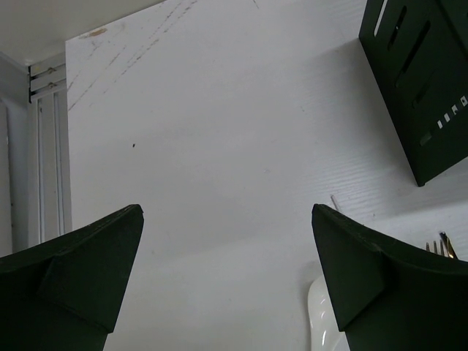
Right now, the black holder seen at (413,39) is 21 centimeters from the gripper tips.
